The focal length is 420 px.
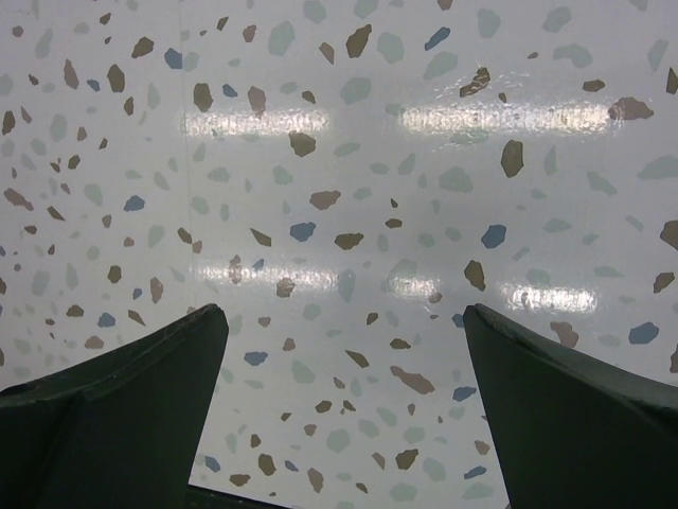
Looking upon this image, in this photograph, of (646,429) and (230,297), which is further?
(230,297)

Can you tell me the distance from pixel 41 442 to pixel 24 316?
38.5cm

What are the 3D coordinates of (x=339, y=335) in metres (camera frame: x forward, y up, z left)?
(0.286, -0.051, 0.005)

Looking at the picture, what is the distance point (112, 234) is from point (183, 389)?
25.6cm

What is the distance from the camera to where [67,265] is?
0.339 meters

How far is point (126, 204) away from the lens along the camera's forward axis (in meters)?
0.312

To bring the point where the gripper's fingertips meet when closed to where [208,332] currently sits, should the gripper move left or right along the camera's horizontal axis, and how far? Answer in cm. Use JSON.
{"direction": "left", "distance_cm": 4.2}

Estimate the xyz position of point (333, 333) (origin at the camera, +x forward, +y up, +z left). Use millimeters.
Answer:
(287, -50, 10)

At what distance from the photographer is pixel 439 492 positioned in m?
0.288

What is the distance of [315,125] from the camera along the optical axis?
263 mm

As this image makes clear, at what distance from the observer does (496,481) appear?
10.86 inches

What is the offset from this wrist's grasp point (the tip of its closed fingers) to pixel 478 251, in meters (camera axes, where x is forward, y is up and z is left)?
(0.102, 0.023, -0.080)

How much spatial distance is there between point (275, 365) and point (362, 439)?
82mm

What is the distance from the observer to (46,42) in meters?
0.304

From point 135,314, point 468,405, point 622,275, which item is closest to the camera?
point 622,275

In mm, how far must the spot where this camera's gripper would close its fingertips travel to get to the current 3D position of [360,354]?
143

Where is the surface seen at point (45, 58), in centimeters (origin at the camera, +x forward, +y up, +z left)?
(30.7, 15.0, 22.5)

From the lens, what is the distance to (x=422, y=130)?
247mm

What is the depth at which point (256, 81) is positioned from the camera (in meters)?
0.268

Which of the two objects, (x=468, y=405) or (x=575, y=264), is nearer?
(x=575, y=264)

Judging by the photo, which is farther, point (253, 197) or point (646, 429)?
point (253, 197)

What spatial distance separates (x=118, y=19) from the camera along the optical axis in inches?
11.22

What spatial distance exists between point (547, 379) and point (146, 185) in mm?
298

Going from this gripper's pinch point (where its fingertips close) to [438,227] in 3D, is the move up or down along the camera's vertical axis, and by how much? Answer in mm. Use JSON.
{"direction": "up", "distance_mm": 38}

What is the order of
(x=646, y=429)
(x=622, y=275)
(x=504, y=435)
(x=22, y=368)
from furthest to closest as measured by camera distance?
1. (x=22, y=368)
2. (x=622, y=275)
3. (x=504, y=435)
4. (x=646, y=429)

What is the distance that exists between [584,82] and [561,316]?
13.1cm

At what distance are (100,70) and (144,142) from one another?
0.200 ft
